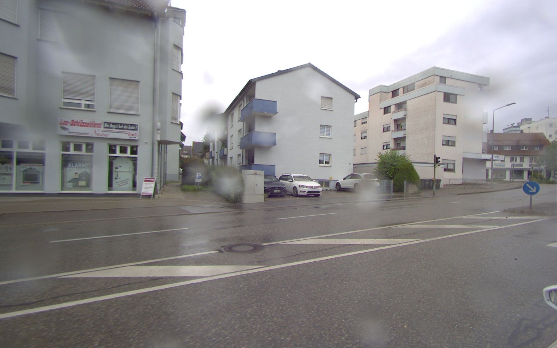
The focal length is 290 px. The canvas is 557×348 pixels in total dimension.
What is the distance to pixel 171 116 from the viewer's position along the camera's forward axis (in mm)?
17059

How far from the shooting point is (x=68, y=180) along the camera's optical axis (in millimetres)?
14291

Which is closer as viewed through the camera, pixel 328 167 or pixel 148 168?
pixel 148 168

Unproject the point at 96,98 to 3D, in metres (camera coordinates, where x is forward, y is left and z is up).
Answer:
(14.30, 9.21, 3.73)

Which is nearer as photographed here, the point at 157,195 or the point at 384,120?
the point at 157,195

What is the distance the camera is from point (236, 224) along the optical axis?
1393 cm

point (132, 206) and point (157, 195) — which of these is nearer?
point (132, 206)

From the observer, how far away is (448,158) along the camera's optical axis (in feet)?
126

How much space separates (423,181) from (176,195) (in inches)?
897

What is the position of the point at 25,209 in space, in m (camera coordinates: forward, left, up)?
(9.96, 8.88, -1.12)

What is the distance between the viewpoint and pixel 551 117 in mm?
76157

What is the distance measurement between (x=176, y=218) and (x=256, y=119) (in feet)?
55.5

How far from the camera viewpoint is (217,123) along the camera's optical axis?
42126 mm

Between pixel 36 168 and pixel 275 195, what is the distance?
12.3 m

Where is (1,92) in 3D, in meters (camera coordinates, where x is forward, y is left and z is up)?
(11.97, 11.68, 3.39)

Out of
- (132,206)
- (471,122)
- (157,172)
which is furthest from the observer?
(471,122)

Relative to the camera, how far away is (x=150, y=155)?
49.5 feet

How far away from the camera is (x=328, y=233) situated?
91.0 ft

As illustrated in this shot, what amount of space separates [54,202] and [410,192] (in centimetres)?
2363

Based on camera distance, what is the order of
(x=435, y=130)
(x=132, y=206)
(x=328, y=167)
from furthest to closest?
(x=435, y=130) → (x=328, y=167) → (x=132, y=206)

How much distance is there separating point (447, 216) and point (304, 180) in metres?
9.53

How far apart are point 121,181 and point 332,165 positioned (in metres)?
18.5

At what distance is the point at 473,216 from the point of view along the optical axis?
10.4 meters
